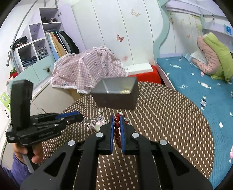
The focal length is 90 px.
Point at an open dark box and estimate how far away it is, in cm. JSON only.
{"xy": [116, 93], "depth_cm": 25.0}
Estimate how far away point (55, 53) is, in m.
0.894
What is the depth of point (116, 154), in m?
0.175
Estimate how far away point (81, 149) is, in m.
0.064
